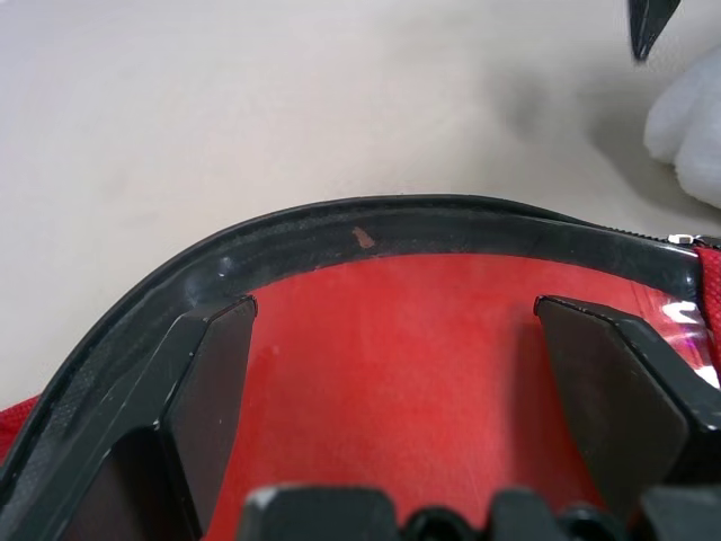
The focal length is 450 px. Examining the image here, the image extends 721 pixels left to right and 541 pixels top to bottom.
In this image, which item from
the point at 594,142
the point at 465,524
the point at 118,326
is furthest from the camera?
the point at 594,142

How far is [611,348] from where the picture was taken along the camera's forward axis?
0.073 m

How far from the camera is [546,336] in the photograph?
0.101 meters

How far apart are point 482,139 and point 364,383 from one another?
10.8cm

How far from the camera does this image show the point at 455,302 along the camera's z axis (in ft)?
0.366

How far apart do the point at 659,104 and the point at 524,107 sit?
4.5 cm

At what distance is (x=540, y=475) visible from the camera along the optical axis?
88 millimetres

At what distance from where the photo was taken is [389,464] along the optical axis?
3.62 inches

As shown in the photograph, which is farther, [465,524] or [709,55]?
[709,55]

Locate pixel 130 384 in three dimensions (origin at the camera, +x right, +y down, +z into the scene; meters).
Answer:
(-0.033, 0.016, 0.063)

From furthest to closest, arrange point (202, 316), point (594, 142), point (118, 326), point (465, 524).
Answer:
point (594, 142) > point (118, 326) > point (202, 316) > point (465, 524)

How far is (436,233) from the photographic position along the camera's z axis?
12.3cm

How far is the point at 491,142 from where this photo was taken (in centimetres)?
16.4

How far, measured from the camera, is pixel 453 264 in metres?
0.118

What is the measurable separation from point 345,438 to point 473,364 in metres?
0.033

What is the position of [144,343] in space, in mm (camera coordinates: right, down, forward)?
(-53, 17, 109)

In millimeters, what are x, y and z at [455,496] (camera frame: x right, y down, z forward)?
(19, 44, 87)

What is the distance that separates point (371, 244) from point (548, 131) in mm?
89

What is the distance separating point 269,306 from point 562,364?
71 mm

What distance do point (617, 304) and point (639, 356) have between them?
0.155ft

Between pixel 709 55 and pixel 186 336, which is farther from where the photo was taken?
pixel 709 55

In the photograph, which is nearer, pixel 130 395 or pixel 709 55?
pixel 130 395

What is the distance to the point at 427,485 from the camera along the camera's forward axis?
0.089m
